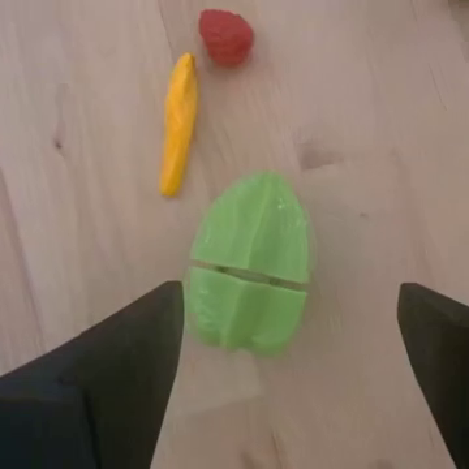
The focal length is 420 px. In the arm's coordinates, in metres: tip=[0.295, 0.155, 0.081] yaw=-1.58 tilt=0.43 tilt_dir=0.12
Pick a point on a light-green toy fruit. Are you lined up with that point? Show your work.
Light-green toy fruit: pixel (248, 279)
Spot straight below the gripper: (294, 288)
Error right in the image ≈ -0.018 m
Error up in the image ≈ 0.003 m
Image right, in the arm's axes = (cos(yaw), sin(yaw)) = (cos(-1.58), sin(-1.58)) = (-0.009, -1.000)
Image up, in the arm's axes = (-sin(yaw), cos(yaw)) = (1.000, -0.009)
Move = error right × image right + error up × image up = -0.018 × (-0.009, -1.000) + 0.003 × (1.000, -0.009) = (0.003, 0.018) m
New position = tip + move = (0.295, 0.155) + (0.003, 0.018) = (0.298, 0.173) m
Distance to move = √(0.003² + 0.018²) = 0.018 m
Lined up (within 0.02 m)? 0.018 < 0.02, so yes
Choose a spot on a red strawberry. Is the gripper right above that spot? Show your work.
Red strawberry: pixel (227, 33)
Spot straight below the gripper: (294, 288)
Error right in the image ≈ -0.030 m
Error up in the image ≈ 0.113 m
Image right, in the arm's axes = (cos(yaw), sin(yaw)) = (cos(-1.58), sin(-1.58)) = (-0.009, -1.000)
Image up, in the arm's axes = (-sin(yaw), cos(yaw)) = (1.000, -0.009)
Move = error right × image right + error up × image up = -0.030 × (-0.009, -1.000) + 0.113 × (1.000, -0.009) = (0.113, 0.029) m
New position = tip + move = (0.295, 0.155) + (0.113, 0.029) = (0.408, 0.184) m
Distance to move = √(0.113² + 0.029²) = 0.117 m
Lined up (within 0.02 m)? 0.117 ≥ 0.02, so no
